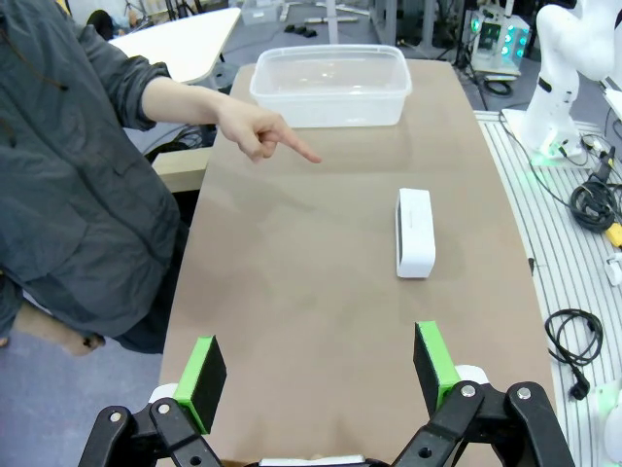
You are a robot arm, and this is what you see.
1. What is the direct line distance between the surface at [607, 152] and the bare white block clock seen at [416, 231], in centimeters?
approx. 90 cm
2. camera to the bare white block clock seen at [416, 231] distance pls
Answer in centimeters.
approx. 50 cm
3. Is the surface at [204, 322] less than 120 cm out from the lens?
yes
